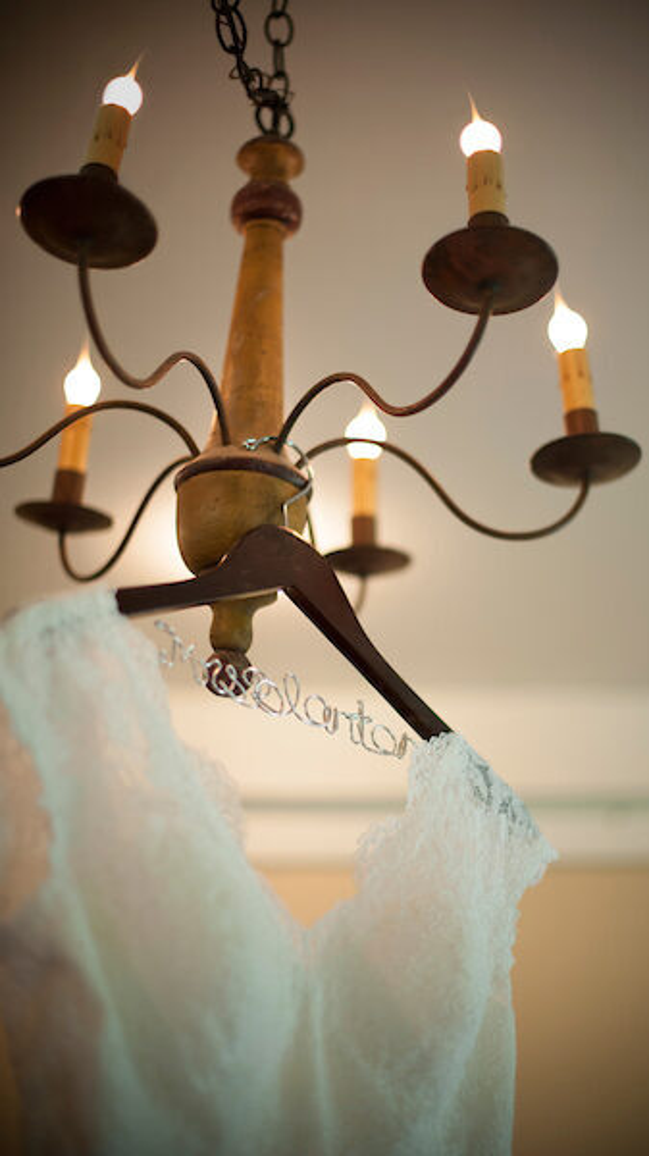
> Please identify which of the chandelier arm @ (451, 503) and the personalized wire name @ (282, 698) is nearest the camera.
The personalized wire name.
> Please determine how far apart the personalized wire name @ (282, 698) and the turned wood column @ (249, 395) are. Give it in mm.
About 279 mm.
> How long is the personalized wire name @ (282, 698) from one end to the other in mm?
About 220 mm.
